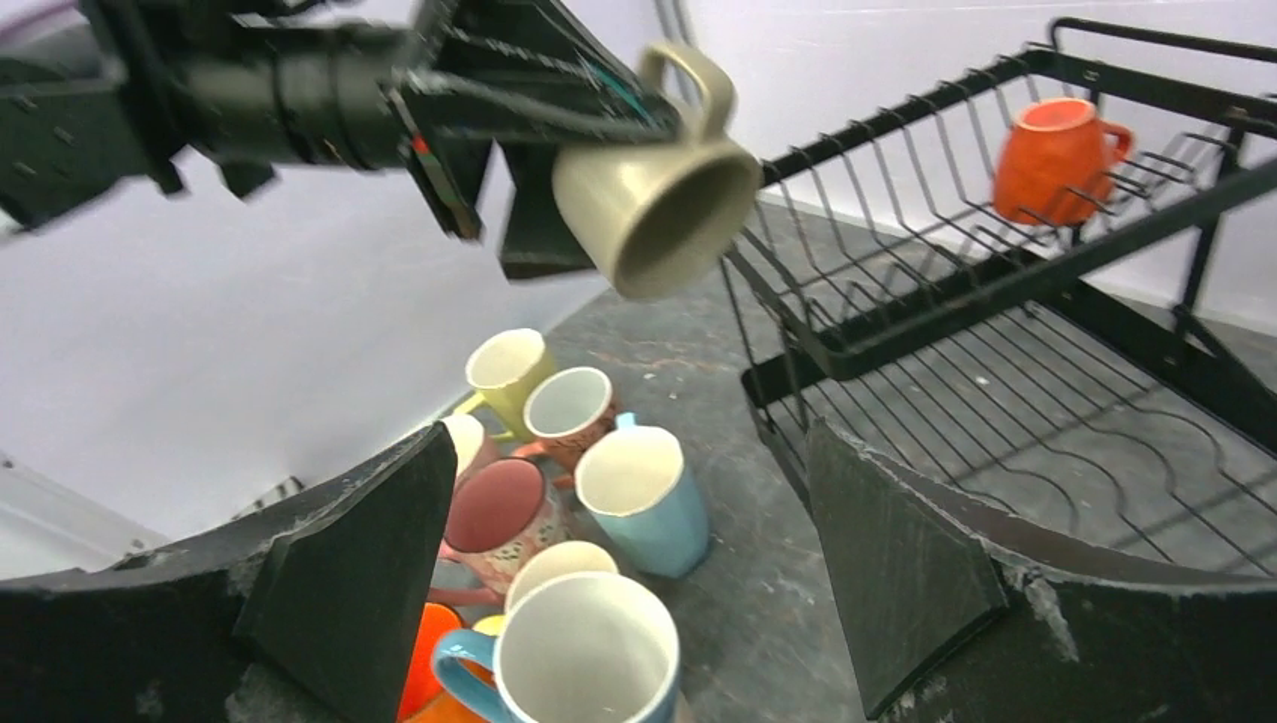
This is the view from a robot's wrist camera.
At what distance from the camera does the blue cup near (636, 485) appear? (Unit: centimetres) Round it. Estimated at 47 cm.
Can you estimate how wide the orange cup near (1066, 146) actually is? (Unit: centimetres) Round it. About 6 cm, judging by the image.
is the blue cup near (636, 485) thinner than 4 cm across no
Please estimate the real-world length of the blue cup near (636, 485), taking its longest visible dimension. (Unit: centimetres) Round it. close to 12 cm
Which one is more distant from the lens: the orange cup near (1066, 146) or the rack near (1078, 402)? The farther one is the rack.
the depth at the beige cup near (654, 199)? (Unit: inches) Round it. Estimated at 8 in.
